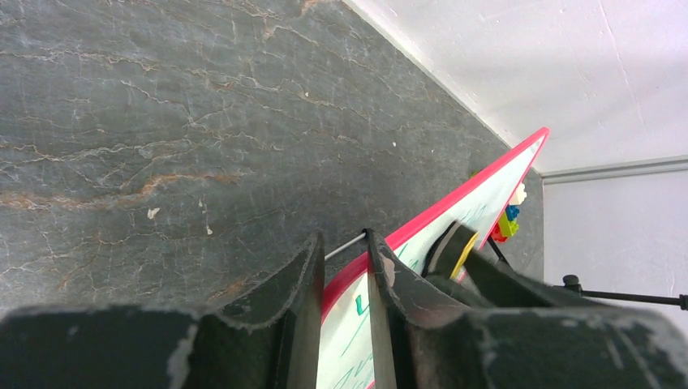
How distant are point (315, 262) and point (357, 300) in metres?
0.06

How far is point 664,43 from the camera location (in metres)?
0.49

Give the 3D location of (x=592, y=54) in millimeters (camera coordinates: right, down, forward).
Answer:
(369, -214, 528)

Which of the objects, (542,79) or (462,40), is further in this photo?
(542,79)

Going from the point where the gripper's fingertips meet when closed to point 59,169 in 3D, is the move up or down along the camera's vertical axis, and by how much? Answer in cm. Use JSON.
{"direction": "up", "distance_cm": 3.6}

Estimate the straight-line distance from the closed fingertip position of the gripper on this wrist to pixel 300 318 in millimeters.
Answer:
77

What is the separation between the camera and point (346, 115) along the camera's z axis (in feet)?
1.43

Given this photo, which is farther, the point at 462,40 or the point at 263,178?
the point at 462,40

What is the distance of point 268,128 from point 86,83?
0.15 meters

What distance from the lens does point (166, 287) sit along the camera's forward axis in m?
0.28

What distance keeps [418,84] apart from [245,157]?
33.5cm

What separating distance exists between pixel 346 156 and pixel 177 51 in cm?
20.9

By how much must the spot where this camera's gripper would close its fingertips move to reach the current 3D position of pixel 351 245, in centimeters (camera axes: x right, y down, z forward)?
(0.4, 4.1, 27.2)

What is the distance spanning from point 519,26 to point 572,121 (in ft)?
1.03

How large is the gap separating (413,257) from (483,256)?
0.07 metres

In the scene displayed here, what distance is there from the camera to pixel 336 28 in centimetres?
43.8

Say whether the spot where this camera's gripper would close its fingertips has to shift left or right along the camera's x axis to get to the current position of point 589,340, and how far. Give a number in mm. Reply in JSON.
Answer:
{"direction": "right", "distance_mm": 24}

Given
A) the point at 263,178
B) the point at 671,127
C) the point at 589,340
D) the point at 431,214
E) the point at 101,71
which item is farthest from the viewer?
the point at 671,127

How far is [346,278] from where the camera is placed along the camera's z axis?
0.475 ft

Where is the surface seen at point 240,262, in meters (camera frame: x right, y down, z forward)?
(-0.100, 0.062, 0.322)

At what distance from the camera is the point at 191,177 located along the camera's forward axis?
299 mm

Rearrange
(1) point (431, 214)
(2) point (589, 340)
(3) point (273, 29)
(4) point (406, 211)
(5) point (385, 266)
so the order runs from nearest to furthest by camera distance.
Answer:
(2) point (589, 340) → (5) point (385, 266) → (1) point (431, 214) → (3) point (273, 29) → (4) point (406, 211)

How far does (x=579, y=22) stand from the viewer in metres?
0.47

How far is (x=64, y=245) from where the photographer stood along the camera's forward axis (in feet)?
0.77

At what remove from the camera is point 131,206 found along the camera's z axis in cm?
26.5

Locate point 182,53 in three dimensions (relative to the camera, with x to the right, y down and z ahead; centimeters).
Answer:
(-14.5, -12.3, 30.1)

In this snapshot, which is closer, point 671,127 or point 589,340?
point 589,340
